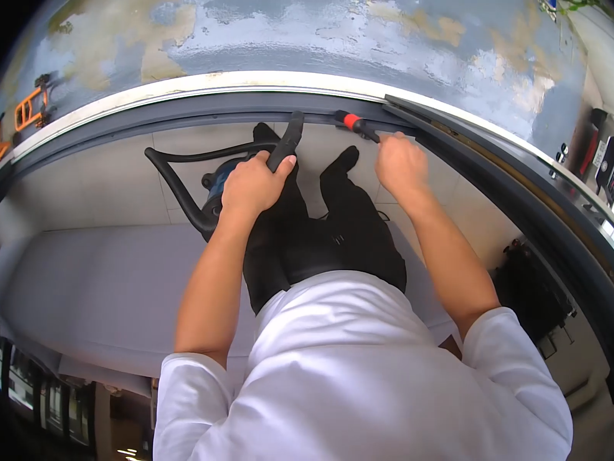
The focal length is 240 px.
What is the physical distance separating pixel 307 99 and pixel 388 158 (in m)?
0.30

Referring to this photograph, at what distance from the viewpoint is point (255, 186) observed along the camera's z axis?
0.34 meters

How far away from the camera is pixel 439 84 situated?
1.04 metres

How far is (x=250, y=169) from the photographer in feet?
1.13

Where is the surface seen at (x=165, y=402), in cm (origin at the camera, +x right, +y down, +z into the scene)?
(-17.3, 19.7, 18.3)

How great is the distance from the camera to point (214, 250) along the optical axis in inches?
11.84

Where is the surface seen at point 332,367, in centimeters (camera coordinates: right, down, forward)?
(2.2, 13.1, 19.7)

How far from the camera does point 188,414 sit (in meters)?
0.17

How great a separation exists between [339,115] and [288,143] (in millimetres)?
168

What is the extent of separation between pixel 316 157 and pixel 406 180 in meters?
0.91

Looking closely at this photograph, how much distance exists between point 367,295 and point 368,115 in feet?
1.41

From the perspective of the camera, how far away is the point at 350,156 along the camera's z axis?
43.38 inches

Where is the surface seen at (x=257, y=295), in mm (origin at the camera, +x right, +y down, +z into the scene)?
(-103, 133, 466)

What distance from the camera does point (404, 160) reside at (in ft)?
1.06

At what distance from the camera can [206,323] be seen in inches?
10.97

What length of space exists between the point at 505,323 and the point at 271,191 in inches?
15.06

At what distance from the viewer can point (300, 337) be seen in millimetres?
262
